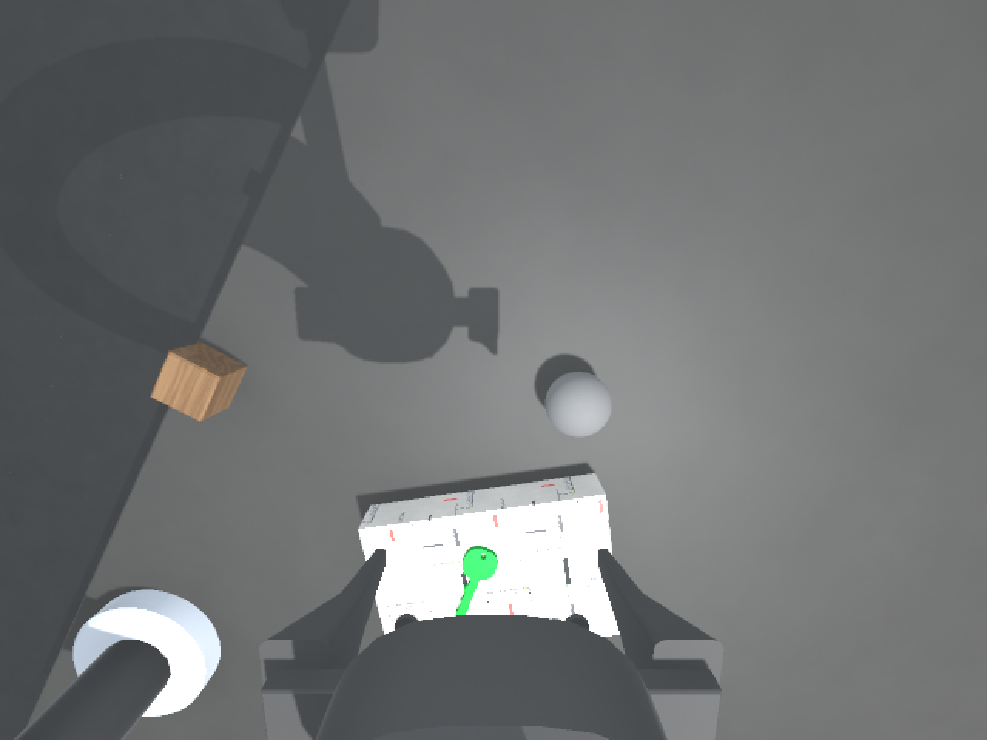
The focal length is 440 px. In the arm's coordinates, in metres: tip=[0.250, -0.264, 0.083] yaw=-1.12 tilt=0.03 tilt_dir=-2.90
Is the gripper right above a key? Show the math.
Key: pixel (475, 572)
Where the gripper would land: (493, 418)
Error right in the picture ≈ -0.010 m
Error up in the picture ≈ -0.087 m
Picture right, in the arm's axes = (cos(yaw), sin(yaw)) = (cos(-1.12), sin(-1.12)) = (0.436, -0.900)
Picture up, in the arm's axes = (-sin(yaw), cos(yaw)) = (0.900, 0.436)
Move = error right * picture right + error up * picture up = -0.010 * (0.436, -0.900) + (-0.087) * (0.900, 0.436) = (-0.083, -0.029) m
New position = tip + move = (0.250, -0.264) + (-0.083, -0.029) = (0.167, -0.293) m
Distance to move = sqrt((-0.083)^2 + (-0.029)^2) = 0.088 m
Lined up (within 0.02 m)? 0.088 >= 0.02, so no
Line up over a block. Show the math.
Block: pixel (198, 381)
Where the gripper would land: (493, 418)
Error right in the picture ≈ -0.164 m
Error up in the picture ≈ 0.031 m
Picture right, in the arm's axes = (cos(yaw), sin(yaw)) = (cos(-1.12), sin(-1.12)) = (0.436, -0.900)
Picture up, in the arm's axes = (-sin(yaw), cos(yaw)) = (0.900, 0.436)
Move = error right * picture right + error up * picture up = -0.164 * (0.436, -0.900) + 0.031 * (0.900, 0.436) = (-0.044, 0.161) m
New position = tip + move = (0.250, -0.264) + (-0.044, 0.161) = (0.206, -0.103) m
Distance to move = sqrt((-0.044)^2 + 0.161^2) = 0.167 m
Lined up before moving (within 0.02 m)? 0.167 >= 0.02, so no
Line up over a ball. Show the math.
Ball: pixel (579, 404)
Where the gripper would land: (493, 418)
Error right in the picture ≈ 0.047 m
Error up in the picture ≈ 0.021 m
Picture right, in the arm's axes = (cos(yaw), sin(yaw)) = (cos(-1.12), sin(-1.12)) = (0.436, -0.900)
Picture up, in the arm's axes = (-sin(yaw), cos(yaw)) = (0.900, 0.436)
Move = error right * picture right + error up * picture up = 0.047 * (0.436, -0.900) + 0.021 * (0.900, 0.436) = (0.039, -0.033) m
New position = tip + move = (0.250, -0.264) + (0.039, -0.033) = (0.289, -0.297) m
Distance to move = sqrt(0.039^2 + (-0.033)^2) = 0.051 m
Lined up before moving (within 0.02 m)? 0.051 >= 0.02, so no
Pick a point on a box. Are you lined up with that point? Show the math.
Box: pixel (523, 538)
Where the gripper would land: (493, 418)
Error right in the picture ≈ 0.019 m
Error up in the picture ≈ -0.067 m
Picture right, in the arm's axes = (cos(yaw), sin(yaw)) = (cos(-1.12), sin(-1.12)) = (0.436, -0.900)
Picture up, in the arm's axes = (-sin(yaw), cos(yaw)) = (0.900, 0.436)
Move = error right * picture right + error up * picture up = 0.019 * (0.436, -0.900) + (-0.067) * (0.900, 0.436) = (-0.052, -0.046) m
New position = tip + move = (0.250, -0.264) + (-0.052, -0.046) = (0.198, -0.310) m
Distance to move = sqrt((-0.052)^2 + (-0.046)^2) = 0.069 m
Lined up (within 0.02 m)? 0.069 >= 0.02, so no
